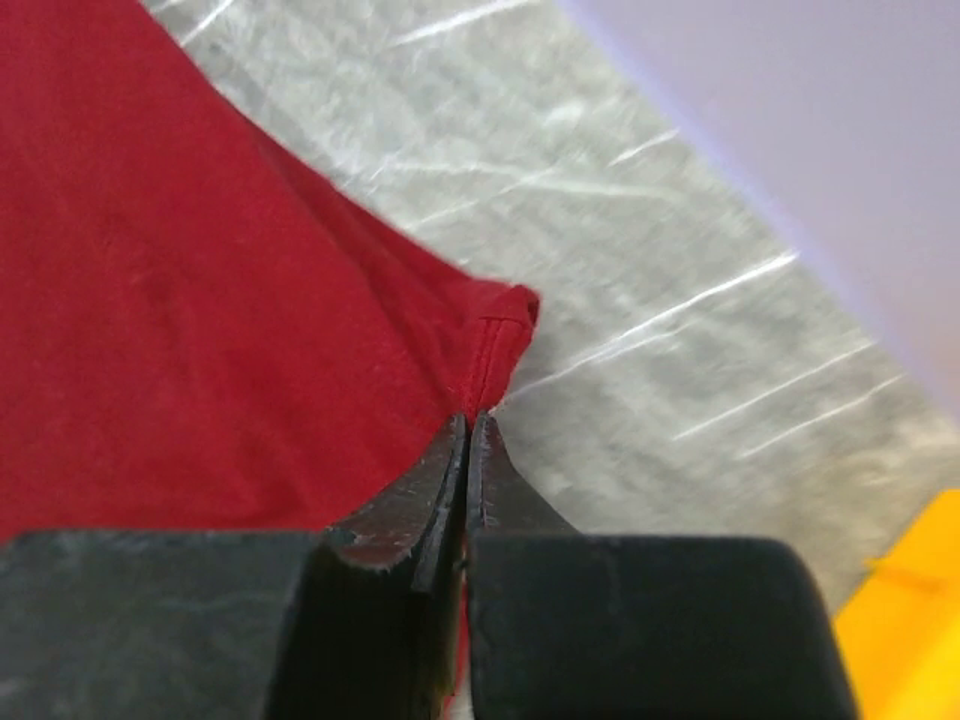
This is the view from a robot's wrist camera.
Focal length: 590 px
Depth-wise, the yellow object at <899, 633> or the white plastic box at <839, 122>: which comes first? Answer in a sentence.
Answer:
The yellow object is nearer.
